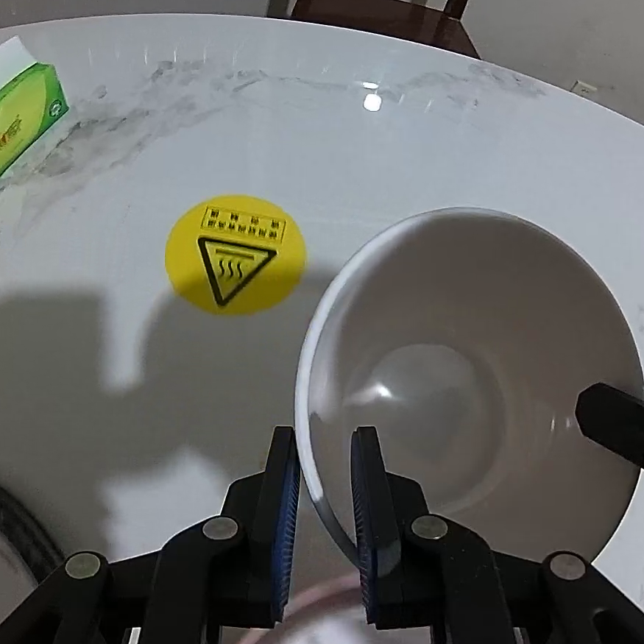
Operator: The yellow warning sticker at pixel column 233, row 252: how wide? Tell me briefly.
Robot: 9.8 cm, roughly.
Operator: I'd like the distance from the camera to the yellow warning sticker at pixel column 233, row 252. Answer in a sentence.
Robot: That's 30.7 cm.
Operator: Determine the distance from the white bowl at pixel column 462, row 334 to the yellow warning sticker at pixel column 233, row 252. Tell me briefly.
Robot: Close to 19.1 cm.
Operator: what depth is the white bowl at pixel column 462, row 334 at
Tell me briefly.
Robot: Estimated at 16.5 cm.
